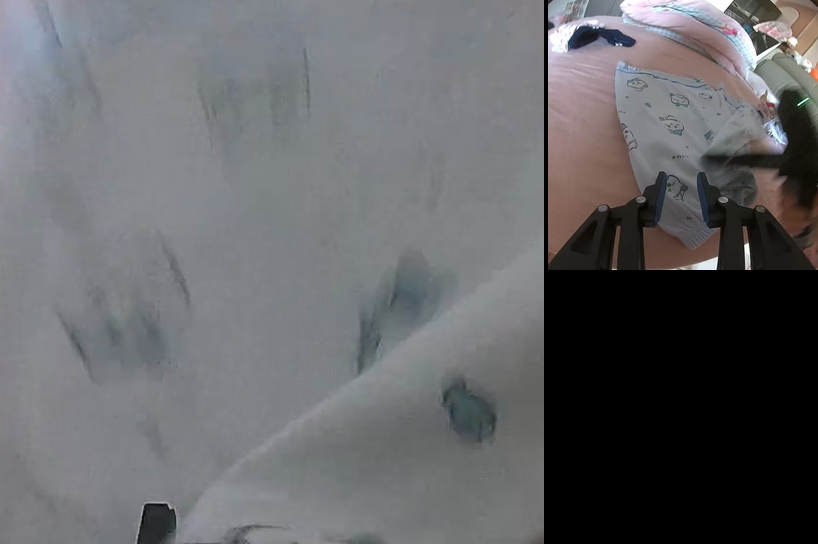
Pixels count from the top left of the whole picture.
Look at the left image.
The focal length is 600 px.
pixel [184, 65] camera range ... 0.230 metres
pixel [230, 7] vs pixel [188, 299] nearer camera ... pixel [188, 299]
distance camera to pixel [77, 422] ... 0.183 metres
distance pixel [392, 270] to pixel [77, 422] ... 0.109 metres
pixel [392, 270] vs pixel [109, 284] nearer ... pixel [392, 270]
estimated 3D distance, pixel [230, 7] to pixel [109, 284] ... 0.126 metres
